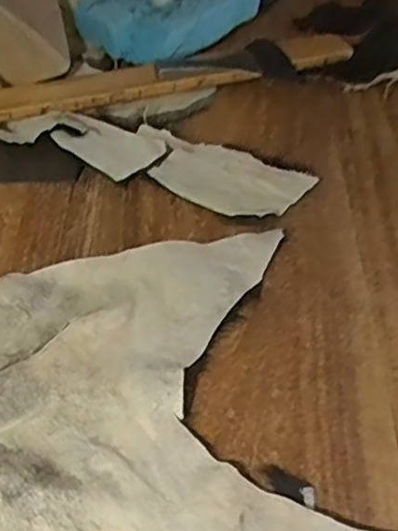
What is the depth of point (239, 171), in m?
0.558
